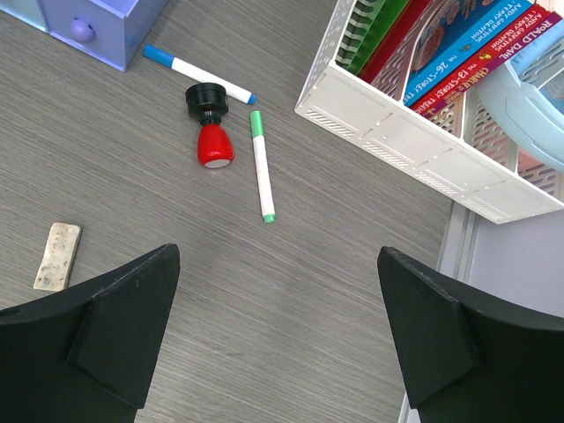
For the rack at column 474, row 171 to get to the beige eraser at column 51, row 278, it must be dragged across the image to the left.
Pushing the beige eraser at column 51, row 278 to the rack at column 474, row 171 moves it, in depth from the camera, farther
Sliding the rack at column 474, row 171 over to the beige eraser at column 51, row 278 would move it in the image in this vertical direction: down.
